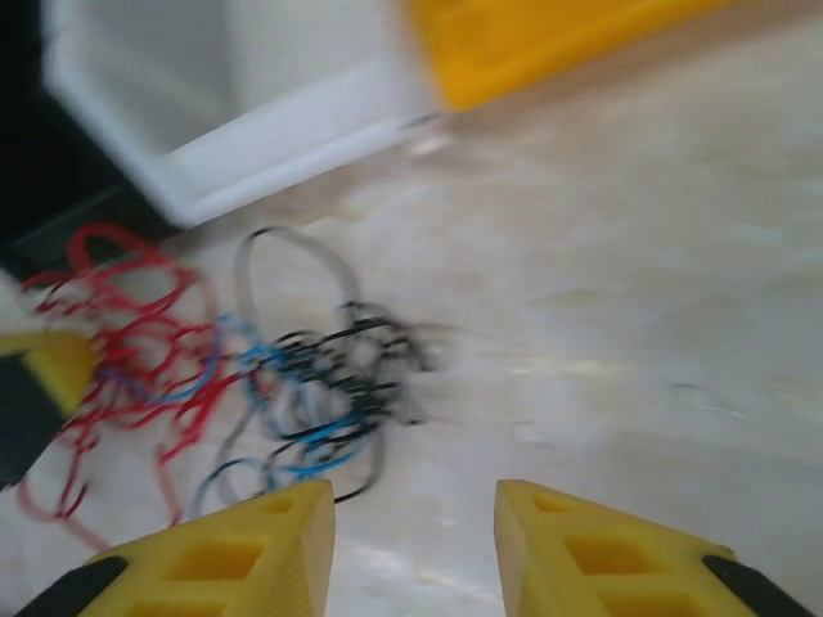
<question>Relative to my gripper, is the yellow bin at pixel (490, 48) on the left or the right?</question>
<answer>right</answer>
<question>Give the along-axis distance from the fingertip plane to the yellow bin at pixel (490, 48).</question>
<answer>roughly 0.093 m</answer>
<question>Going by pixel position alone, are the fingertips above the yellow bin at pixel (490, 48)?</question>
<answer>no</answer>
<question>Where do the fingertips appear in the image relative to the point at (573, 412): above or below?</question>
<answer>below</answer>
